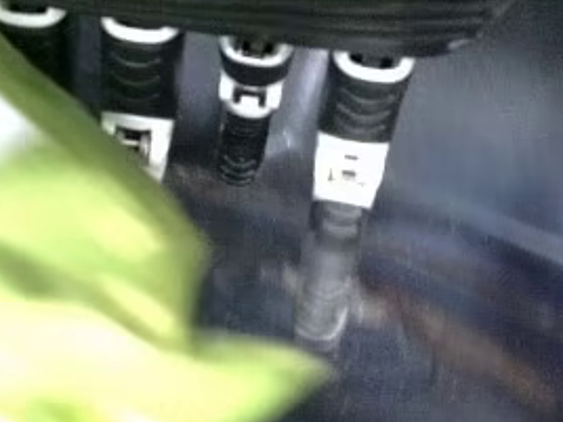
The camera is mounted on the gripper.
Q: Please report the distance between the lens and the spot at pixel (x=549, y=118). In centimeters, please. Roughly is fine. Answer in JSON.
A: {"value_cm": 41}
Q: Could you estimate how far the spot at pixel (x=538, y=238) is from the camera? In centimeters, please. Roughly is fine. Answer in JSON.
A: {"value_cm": 41}
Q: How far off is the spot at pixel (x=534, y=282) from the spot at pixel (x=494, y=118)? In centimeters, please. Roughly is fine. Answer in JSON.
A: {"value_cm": 10}
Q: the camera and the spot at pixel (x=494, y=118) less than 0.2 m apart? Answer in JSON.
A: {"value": false}
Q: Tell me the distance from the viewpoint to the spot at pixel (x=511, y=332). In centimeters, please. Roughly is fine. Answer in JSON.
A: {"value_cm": 33}
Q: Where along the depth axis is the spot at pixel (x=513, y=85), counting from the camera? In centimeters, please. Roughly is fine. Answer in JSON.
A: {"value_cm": 42}
